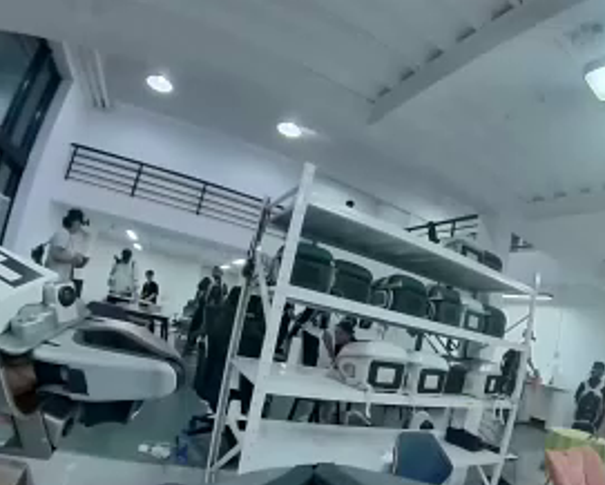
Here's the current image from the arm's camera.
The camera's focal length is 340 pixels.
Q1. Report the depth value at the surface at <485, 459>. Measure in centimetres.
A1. Around 187 cm

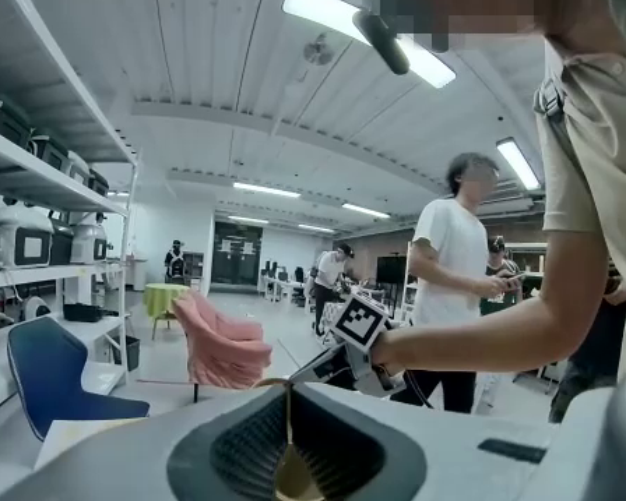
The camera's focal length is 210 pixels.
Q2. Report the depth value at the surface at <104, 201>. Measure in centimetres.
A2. Around 94 cm

